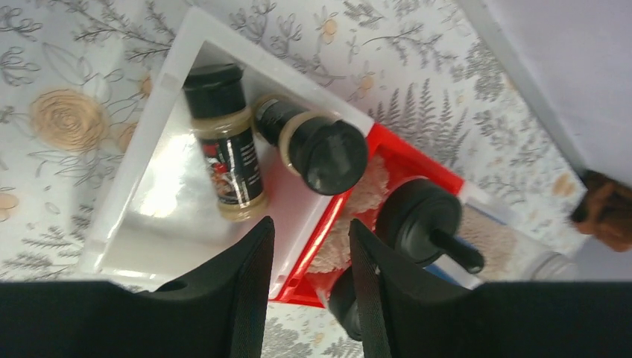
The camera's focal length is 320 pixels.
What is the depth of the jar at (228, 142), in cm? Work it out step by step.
Physical span ≈ 3.3 cm
Edge pixels: (202, 148), (252, 137)
Span in pixels = √((252 - 202)² + (148 - 137)²) = 51 px
Depth = focal length × physical span / span in pixels = 320 × 3.3 / 51 = 20.7 cm
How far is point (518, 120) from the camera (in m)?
0.403
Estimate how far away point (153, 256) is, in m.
0.238
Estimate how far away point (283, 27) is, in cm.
23.3
